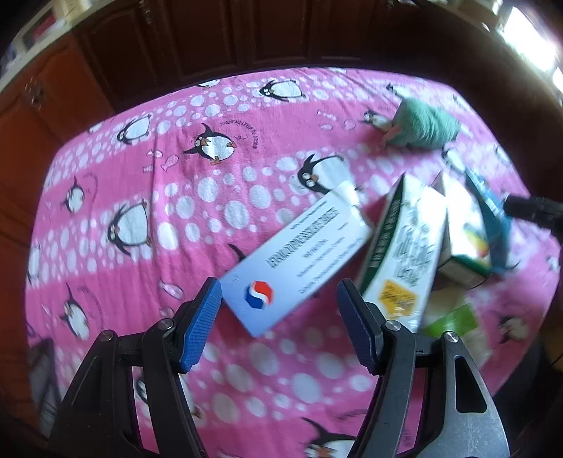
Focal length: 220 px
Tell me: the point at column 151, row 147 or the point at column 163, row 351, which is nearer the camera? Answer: point at column 163, row 351
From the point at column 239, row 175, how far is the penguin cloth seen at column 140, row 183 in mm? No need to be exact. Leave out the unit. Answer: 102
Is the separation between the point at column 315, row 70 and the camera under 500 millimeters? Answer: Yes
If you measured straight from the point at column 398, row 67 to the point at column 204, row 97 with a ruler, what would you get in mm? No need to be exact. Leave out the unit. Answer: 1627
